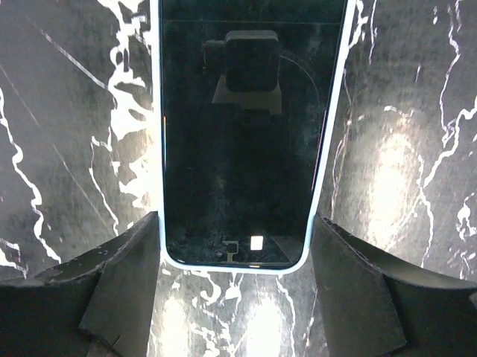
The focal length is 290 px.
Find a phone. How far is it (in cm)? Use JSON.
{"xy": [247, 74], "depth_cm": 11.5}
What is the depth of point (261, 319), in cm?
17.9
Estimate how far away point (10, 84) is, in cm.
13.0
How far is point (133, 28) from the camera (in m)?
0.121
